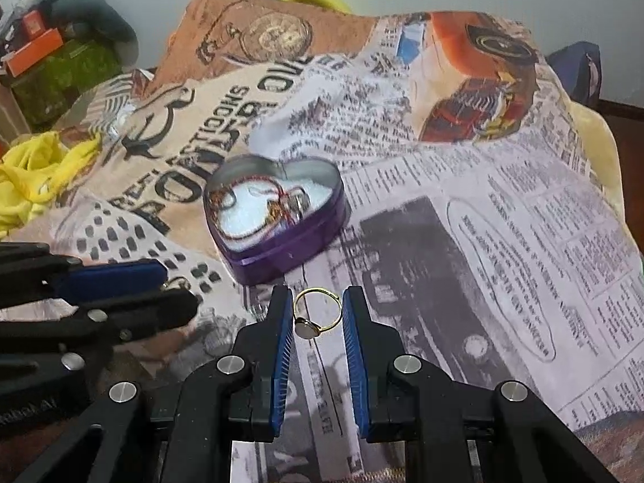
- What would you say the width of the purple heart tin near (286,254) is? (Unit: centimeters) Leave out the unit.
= 9.3
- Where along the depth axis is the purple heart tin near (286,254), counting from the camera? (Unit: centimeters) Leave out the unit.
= 21.7
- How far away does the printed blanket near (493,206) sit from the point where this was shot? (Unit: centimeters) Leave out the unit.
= 22.9
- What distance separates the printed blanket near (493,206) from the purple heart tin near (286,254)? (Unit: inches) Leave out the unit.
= 5.9
